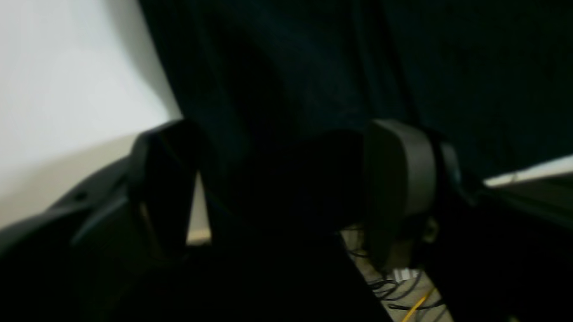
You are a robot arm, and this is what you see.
| 3D dist the spot at pixel x=138, y=38 to the spot at pixel x=134, y=113 (inches) | 1 |
| the spot at pixel x=126, y=9 distance from viewpoint (inches) | 4 |
| depth at the spot at pixel x=76, y=150 (inches) | 4 |
| estimated depth of the spot at pixel x=514, y=73 (inches) | 6 |
| farther of the spot at pixel x=423, y=6 and the spot at pixel x=6, y=189 | spot at pixel x=423, y=6 |
| measured depth of the spot at pixel x=134, y=113 (inches) | 4 |
